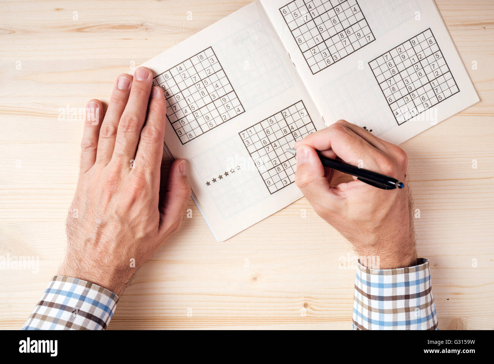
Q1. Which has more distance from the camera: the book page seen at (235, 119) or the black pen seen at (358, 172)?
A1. the book page

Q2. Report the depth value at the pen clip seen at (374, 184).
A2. 15.6 inches

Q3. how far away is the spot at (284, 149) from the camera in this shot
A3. 18.6 inches

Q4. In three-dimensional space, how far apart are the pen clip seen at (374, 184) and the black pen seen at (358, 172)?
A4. 0.7 inches

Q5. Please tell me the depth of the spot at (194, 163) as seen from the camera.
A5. 18.5 inches

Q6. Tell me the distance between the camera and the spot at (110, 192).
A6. 17.5 inches

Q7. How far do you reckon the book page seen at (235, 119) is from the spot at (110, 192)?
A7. 6.2 inches

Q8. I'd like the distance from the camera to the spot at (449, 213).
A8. 19.1 inches

